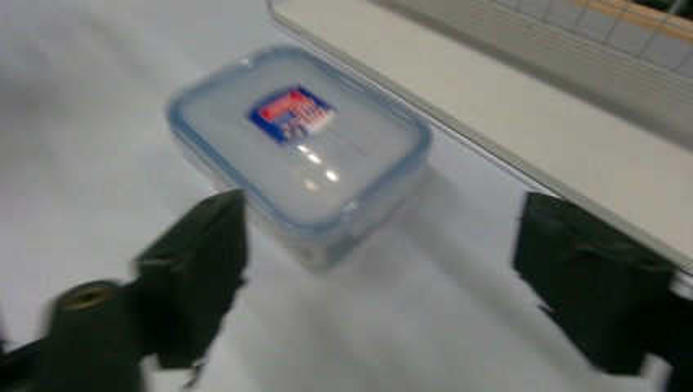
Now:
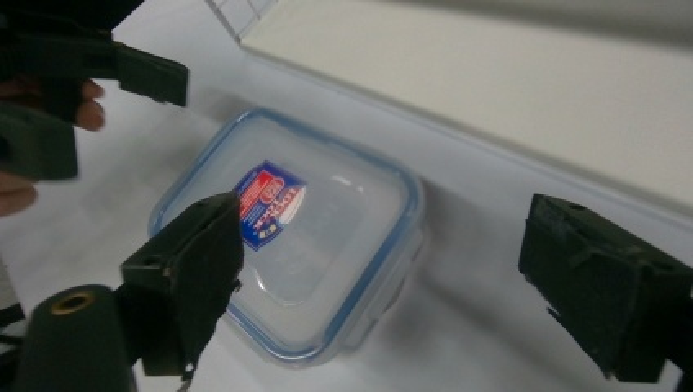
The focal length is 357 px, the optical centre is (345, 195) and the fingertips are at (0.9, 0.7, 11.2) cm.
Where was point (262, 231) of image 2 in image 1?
[287, 131]
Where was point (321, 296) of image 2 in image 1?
[334, 190]
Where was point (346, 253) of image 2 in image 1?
[361, 165]
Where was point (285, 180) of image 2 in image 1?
[314, 101]
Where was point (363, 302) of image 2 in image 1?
[364, 207]
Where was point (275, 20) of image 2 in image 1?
[308, 2]
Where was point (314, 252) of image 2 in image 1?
[332, 159]
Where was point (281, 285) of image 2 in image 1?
[299, 175]
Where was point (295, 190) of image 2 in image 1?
[323, 110]
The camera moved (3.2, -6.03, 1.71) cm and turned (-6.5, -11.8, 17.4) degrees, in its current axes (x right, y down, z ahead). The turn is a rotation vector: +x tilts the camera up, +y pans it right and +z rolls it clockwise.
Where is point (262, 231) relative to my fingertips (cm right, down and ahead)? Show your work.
In image 1: (287, 131)
Lens distortion: small
With the camera's turn undone = (287, 131) rotated by (6.5, 11.8, -17.4) degrees = (337, 100)
Shift in y = 100 - 231 = -131 px
Pixels from centre = 100 - 195 = -95 px
Depth = (focal length * move down - pixels from centre * move ahead) / shift = (357 * (-6.03) - (-95) * 1.71) / (-131) = (-2152.71 - (-162.45)) / (-131) = -1990.26 / (-131) = 15.2 cm
Right of the camera = (x - centre x) * depth / focal length = (262 - 345) * 15.2 / 357 = -3.5 cm
Down from the camera = (y - centre y) * depth / focal length = (231 - 195) * 15.2 / 357 = 1.5 cm
Offset = (right, down, depth) - fingertips = (-3.5, 1.5, 15.2) - (0.9, 0.7, 11.2) = (-4.4, 0.8, 4.0) cm
If I closed now, would that point be between the fingertips? no
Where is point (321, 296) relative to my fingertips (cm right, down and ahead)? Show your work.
In image 1: (334, 190)
Lens distortion: small
With the camera's turn undone = (334, 190) rotated by (6.5, 11.8, -17.4) degrees = (400, 142)
Shift in y = 142 - 296 = -154 px
Pixels from centre = 142 - 195 = -53 px
Depth = (focal length * move down - pixels from centre * move ahead) / shift = (357 * (-6.03) - (-53) * 1.71) / (-154) = (-2152.71 - (-90.63)) / (-154) = -2062.08 / (-154) = 13.4 cm
Right of the camera = (x - centre x) * depth / focal length = (321 - 345) * 13.4 / 357 = -0.9 cm
Down from the camera = (y - centre y) * depth / focal length = (296 - 195) * 13.4 / 357 = 3.8 cm
Offset = (right, down, depth) - fingertips = (-0.9, 3.8, 13.4) - (0.9, 0.7, 11.2) = (-1.8, 3.1, 2.2) cm
If I closed now, would that point be between the fingertips? no
